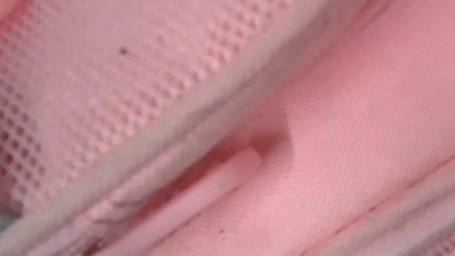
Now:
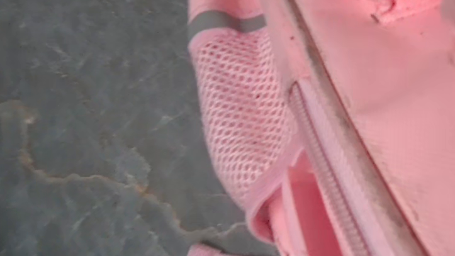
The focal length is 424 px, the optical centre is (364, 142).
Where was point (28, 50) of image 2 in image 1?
out of view
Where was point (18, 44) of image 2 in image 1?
out of view
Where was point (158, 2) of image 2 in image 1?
out of view
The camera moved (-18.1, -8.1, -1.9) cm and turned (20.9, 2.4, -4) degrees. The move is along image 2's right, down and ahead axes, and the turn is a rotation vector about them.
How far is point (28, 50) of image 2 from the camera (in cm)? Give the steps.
In image 1: out of view, so can't triangulate
Depth ≈ 28.3 cm
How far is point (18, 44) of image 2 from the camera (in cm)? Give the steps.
In image 1: out of view, so can't triangulate
Depth ≈ 28.6 cm
